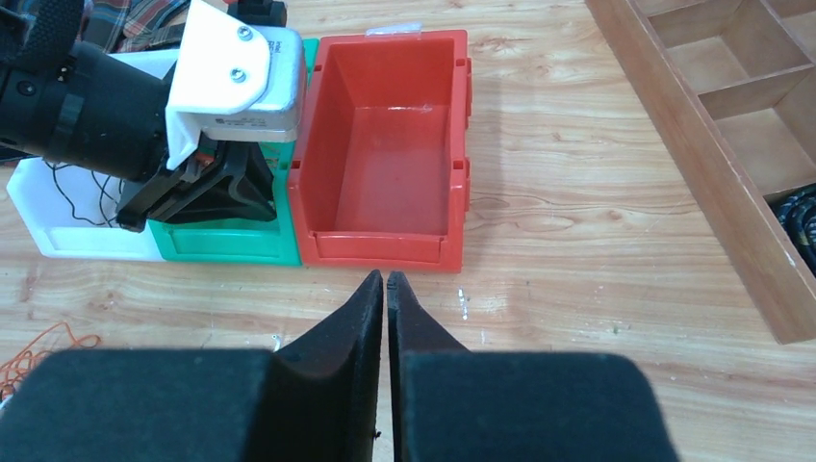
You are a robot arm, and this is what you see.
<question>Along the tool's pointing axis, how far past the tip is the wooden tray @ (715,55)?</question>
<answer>Roughly 26.6 cm.</answer>
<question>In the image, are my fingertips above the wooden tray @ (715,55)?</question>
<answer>No.</answer>
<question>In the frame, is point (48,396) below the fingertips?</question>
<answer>Yes.</answer>
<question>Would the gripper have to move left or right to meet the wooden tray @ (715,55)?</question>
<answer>Right.</answer>
